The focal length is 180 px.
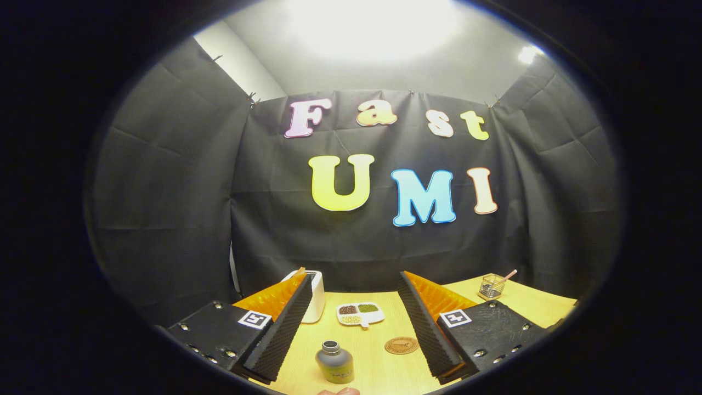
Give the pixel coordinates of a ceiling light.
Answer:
(373, 27)

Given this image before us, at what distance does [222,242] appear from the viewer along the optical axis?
0.711m

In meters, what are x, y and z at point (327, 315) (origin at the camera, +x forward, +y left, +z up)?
(0.524, 0.106, -0.459)

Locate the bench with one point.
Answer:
[378, 367]

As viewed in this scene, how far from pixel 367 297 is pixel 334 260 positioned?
0.245m

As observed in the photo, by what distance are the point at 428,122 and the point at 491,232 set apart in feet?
2.754

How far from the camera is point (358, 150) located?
0.886 metres

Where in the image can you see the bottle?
(334, 363)

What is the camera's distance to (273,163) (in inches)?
34.06

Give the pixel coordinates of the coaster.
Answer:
(401, 345)

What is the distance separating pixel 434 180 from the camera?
854 millimetres

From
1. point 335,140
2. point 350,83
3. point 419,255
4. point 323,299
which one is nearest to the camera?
point 323,299

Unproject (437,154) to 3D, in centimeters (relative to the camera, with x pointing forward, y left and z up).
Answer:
(88.8, -45.0, 31.5)

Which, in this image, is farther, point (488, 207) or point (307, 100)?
point (307, 100)

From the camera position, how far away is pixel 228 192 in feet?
2.654

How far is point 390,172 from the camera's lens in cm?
86.0

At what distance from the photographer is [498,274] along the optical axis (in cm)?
76.6

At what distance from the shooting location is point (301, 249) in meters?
0.786

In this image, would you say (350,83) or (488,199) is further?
(350,83)

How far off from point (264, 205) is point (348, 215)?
0.428 m

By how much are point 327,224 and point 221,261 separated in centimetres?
60.8
